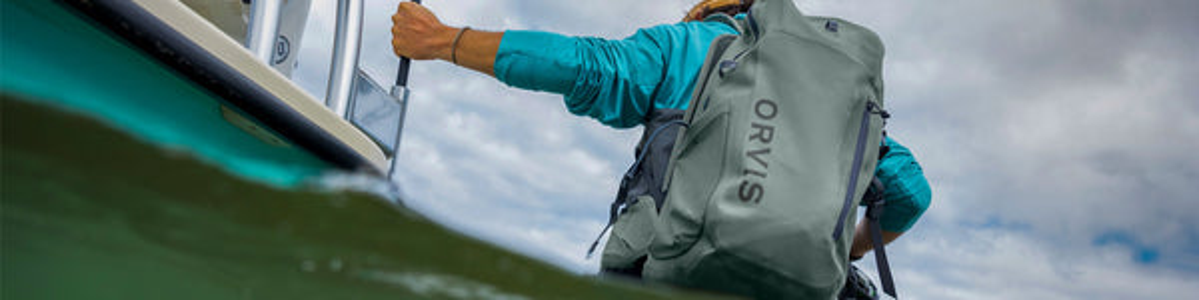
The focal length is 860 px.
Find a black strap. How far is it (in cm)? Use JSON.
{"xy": [628, 181], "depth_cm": 172.6}
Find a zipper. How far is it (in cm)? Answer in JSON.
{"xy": [856, 167], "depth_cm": 152.9}
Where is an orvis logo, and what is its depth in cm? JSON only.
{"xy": [758, 151], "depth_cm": 143.3}
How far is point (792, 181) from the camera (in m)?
1.41
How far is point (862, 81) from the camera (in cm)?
159.2
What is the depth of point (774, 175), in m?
1.41
